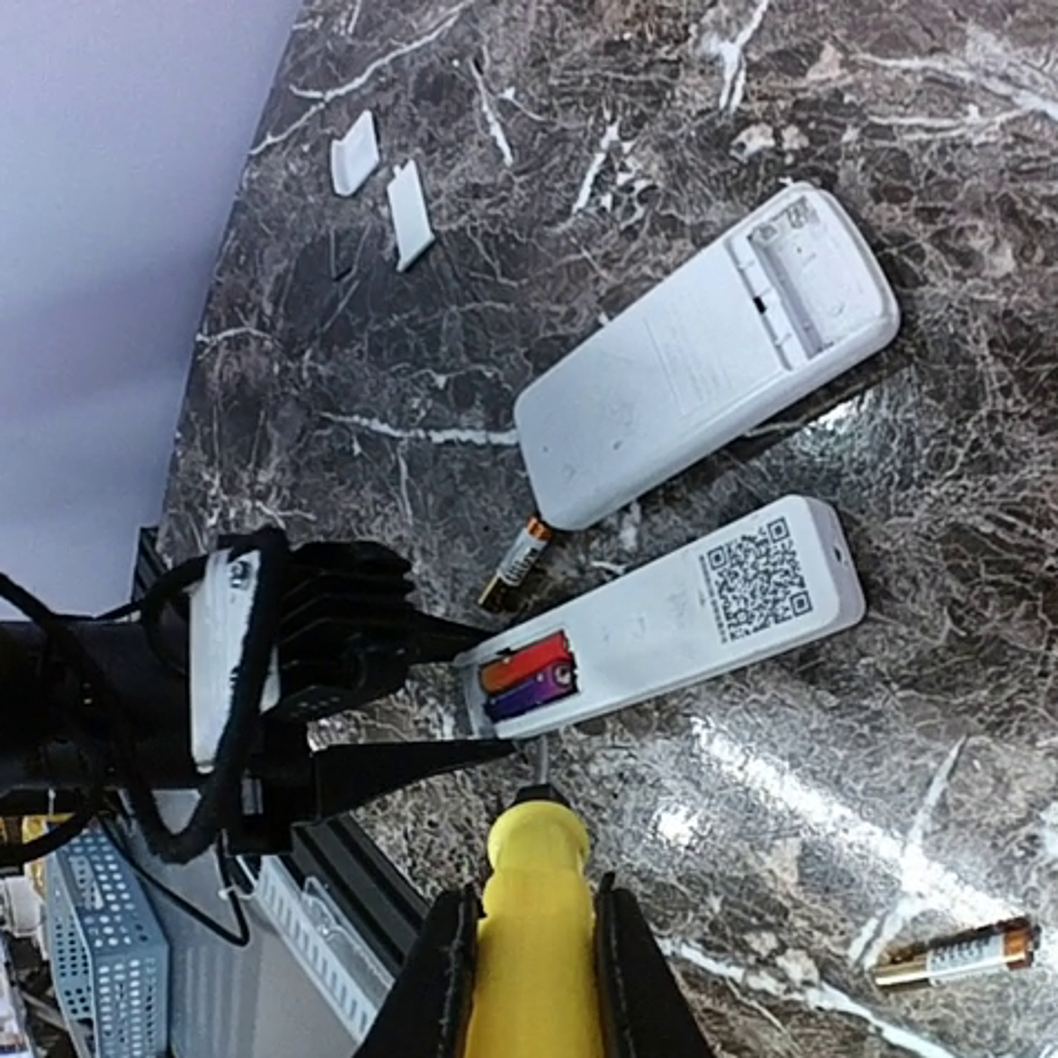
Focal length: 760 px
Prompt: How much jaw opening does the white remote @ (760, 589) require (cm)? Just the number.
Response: 3.6

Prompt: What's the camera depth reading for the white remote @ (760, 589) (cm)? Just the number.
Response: 19.0

